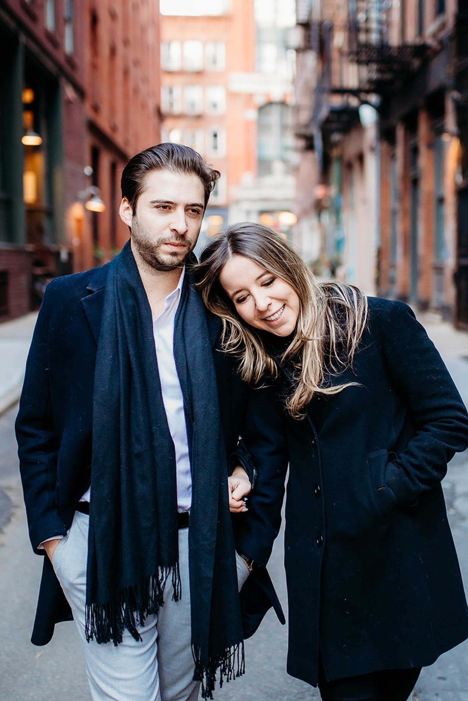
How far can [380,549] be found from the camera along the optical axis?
2.11 metres

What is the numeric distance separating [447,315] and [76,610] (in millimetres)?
15480

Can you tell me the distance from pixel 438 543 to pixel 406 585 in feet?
0.55

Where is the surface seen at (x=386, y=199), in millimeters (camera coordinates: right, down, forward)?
(4314, -4271, 22242)

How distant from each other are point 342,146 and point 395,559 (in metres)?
28.1

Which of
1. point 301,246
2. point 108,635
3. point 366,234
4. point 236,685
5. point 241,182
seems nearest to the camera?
point 108,635

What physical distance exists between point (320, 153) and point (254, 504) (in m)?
26.5

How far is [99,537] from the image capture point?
6.69 ft

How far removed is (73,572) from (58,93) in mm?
21703

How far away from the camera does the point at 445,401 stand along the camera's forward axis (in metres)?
2.15

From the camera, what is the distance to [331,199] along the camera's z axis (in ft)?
103

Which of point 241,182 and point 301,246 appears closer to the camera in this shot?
point 301,246

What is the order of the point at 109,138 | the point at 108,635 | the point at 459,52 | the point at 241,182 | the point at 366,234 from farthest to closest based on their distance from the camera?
the point at 241,182, the point at 109,138, the point at 366,234, the point at 459,52, the point at 108,635

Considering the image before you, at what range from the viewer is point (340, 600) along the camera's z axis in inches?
83.6

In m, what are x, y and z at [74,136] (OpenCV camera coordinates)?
(-4.78, -6.39, 23.70)

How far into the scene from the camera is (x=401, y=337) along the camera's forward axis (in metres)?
2.14

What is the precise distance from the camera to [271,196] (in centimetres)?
5365

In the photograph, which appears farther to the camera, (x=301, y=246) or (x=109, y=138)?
(x=301, y=246)

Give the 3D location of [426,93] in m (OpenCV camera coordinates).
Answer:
(4.28, -5.71, 17.53)

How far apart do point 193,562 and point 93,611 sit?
291 mm

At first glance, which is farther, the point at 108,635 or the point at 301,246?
the point at 301,246

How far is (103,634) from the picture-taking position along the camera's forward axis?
2.05m

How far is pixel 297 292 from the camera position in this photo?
2.21 meters
